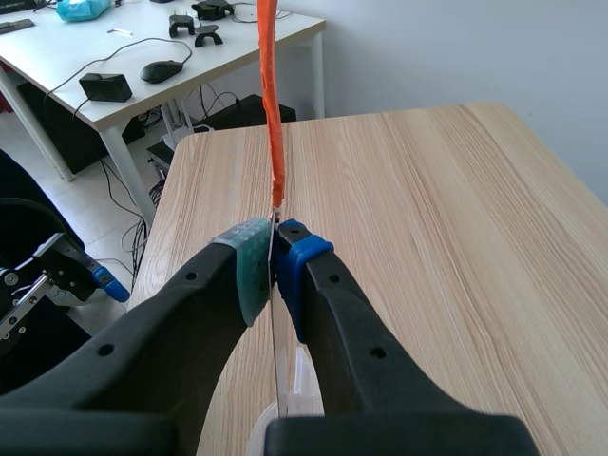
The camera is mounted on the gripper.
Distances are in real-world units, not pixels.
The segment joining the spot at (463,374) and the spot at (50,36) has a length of 143.3 cm.
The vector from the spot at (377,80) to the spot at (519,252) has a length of 73.9 cm.
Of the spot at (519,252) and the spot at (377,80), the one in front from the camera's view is the spot at (519,252).
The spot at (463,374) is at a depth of 33.9 cm.
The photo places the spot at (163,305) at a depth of 7.7 cm.
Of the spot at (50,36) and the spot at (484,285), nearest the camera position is the spot at (484,285).
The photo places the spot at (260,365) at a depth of 36.3 cm.
